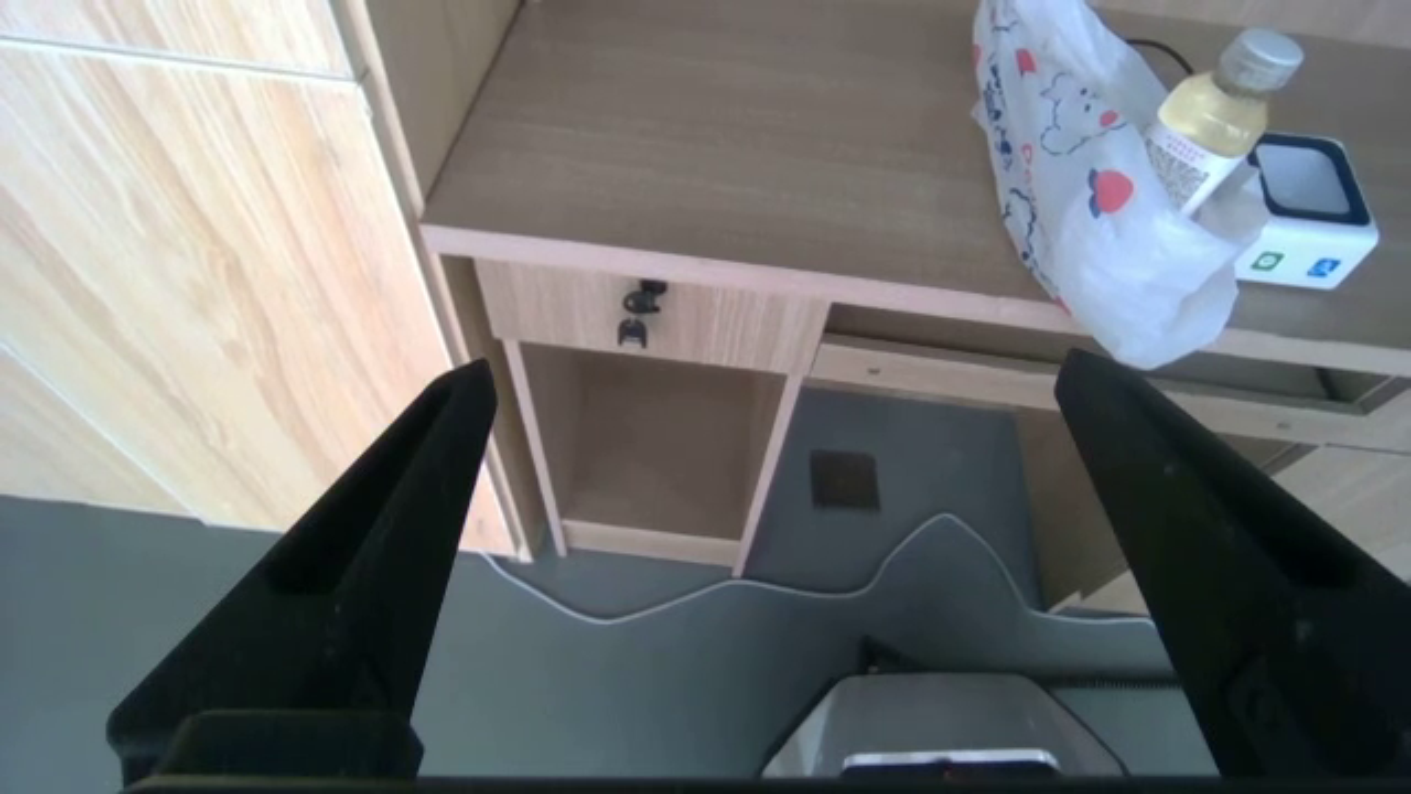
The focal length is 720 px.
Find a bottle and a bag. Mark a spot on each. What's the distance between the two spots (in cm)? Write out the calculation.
Bottle: at (1213, 117), depth ≈ 44.0 cm
Bag: at (1129, 263), depth ≈ 43.2 cm
Difference across the image ≈ 11.0 cm
Depth difference = 44.0 − 43.2 = 0.8 cm
Straight-line distance = √(difference across the image² + depth difference²) = √(11.0² + 0.8²) = 11.0 cm
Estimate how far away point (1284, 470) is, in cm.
69.9
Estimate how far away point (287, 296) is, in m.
0.577
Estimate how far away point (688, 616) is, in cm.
104.8
